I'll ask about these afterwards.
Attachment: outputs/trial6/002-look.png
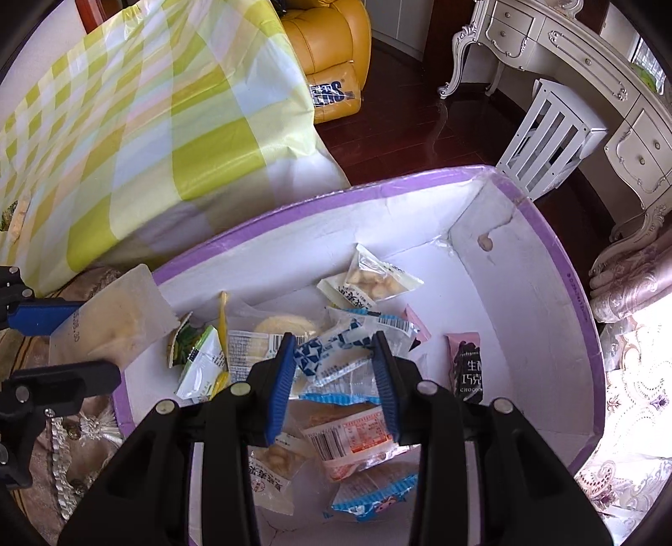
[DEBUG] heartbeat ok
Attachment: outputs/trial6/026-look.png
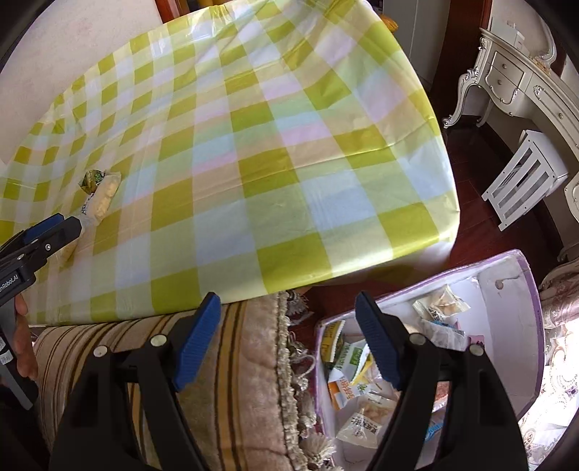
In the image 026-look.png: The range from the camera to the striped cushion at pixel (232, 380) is five inches.
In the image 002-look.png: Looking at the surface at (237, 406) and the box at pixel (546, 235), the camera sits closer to the surface at (237, 406).
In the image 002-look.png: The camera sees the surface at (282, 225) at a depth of six inches.
